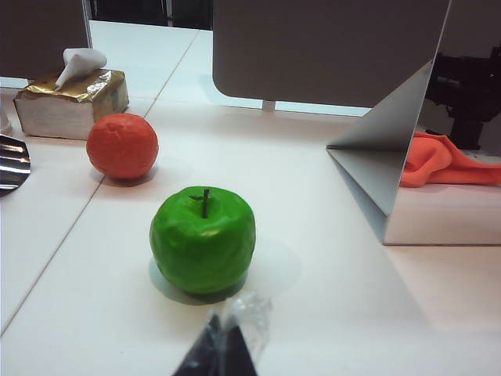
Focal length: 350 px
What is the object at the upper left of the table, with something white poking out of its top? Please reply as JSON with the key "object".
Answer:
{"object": "tissue box"}
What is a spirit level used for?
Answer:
A spirit level is used to check whether a surface is perfectly horizontal or vertical.
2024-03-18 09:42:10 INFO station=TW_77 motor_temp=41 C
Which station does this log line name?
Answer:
The log line names station TW_77.
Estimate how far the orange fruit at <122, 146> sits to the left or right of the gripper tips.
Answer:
5.1 inches to the left
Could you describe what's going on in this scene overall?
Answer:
A white tabletop holds a shiny green apple near the middle, with a reddish-orange ball-like object and a tissue box behind it to the left. Dark grey panels stand at the back, and on the right an angled grey panel sits beside a bright orange cloth. The blurry tip of a gripper shows at the bottom edge.
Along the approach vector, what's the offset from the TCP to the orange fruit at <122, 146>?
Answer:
10.8 inches
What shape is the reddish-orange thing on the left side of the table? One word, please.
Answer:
Round
